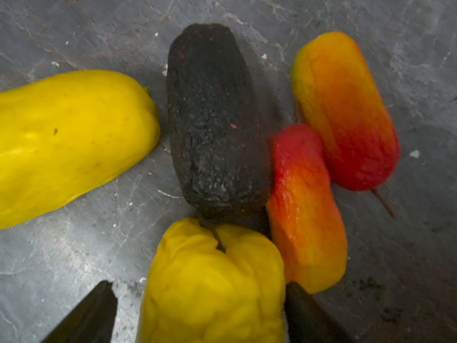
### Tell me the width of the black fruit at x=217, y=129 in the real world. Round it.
My estimate is 4 centimeters.

